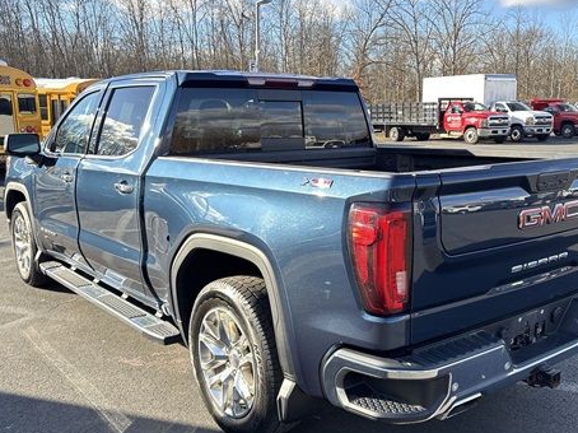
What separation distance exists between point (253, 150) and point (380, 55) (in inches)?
1978

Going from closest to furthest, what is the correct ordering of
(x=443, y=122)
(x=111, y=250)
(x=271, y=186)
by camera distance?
1. (x=271, y=186)
2. (x=111, y=250)
3. (x=443, y=122)

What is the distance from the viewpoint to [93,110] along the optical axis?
192 inches

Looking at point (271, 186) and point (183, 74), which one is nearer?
point (271, 186)

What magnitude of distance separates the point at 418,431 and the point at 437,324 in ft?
3.48

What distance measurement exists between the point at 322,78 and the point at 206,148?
1197 millimetres

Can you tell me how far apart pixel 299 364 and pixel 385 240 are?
0.78 meters

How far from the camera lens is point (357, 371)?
2515mm

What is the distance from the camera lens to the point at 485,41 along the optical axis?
56.5 m

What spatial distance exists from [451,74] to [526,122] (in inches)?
1087

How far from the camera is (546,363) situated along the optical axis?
287 cm

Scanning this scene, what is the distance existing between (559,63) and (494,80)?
35.4 m

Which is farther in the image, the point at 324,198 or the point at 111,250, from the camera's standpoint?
the point at 111,250

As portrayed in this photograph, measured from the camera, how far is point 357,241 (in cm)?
247

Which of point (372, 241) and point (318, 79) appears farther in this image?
point (318, 79)

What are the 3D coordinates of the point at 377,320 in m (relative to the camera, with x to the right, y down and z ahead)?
(0.36, 0.43, 2.46)

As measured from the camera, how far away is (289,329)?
282 cm

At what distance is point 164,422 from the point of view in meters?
3.52

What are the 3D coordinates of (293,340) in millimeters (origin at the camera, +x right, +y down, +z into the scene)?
(22, 576, 2808)

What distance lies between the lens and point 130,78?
446cm

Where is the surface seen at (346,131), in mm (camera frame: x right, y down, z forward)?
(464, -673, 4851)

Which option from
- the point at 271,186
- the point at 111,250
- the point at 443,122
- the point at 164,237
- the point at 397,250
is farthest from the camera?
the point at 443,122

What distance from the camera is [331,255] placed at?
258 cm
